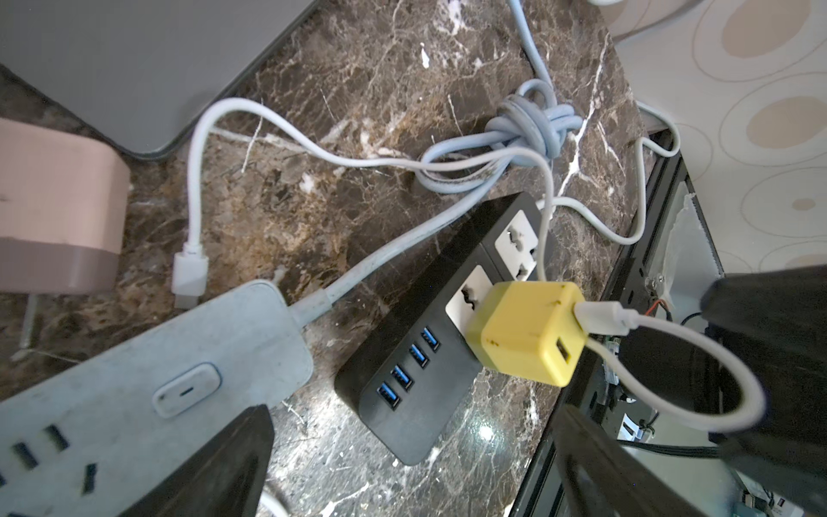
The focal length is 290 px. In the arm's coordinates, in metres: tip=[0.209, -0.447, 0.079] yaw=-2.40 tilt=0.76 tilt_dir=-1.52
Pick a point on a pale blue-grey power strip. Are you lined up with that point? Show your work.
Pale blue-grey power strip: at (134, 390)
Spot straight below the gripper: (366, 389)
Gap right in the image ≈ -0.076 m
Gap up in the image ≈ 0.012 m
Image right, in the arm's axes = (cos(yaw), sin(yaw)) = (cos(-2.40), sin(-2.40)) = (-0.737, -0.675)
Image up, in the arm's axes = (-sin(yaw), cos(yaw)) = (0.675, -0.737)
Move = gap right * image right + gap up * image up = -0.076 * (-0.737, -0.675) + 0.012 * (0.675, -0.737) = (0.064, 0.042) m
Goal = tip + move = (0.209, -0.447) + (0.064, 0.042) = (0.273, -0.405) m
Distance to move = sqrt(0.064^2 + 0.042^2) = 0.077 m
Lined up (within 0.02 m)? 0.077 >= 0.02, so no
